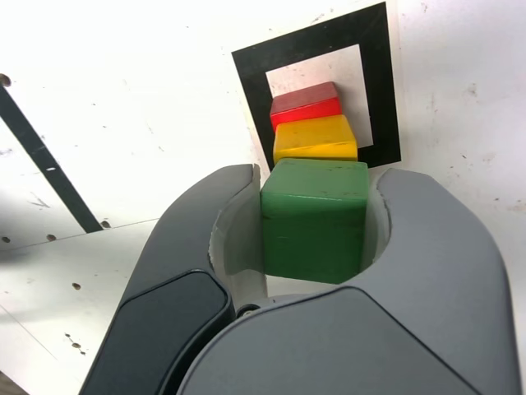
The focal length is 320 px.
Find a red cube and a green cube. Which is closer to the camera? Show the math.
Red cube: pixel (318, 100), depth ≈ 18.5 cm
Green cube: pixel (313, 199), depth ≈ 11.7 cm
Compare the depths: 11.7 < 18.5
Answer: green cube
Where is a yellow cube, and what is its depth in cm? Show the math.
Pixel: (325, 137)
Edges: (275, 140), (354, 137)
Apparent size = √((354 − 275)² + (140 − 137)²) = 79 px
Real size ≈ 4.0 cm
Distance from the camera = focal length × real size ÷ apparent size = 320 × 4.0 ÷ 79 = 16.2 cm
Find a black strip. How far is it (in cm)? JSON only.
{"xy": [17, 123], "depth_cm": 25.0}
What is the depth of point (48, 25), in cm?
21.0
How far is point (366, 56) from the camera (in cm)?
20.3
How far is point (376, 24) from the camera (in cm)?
19.3
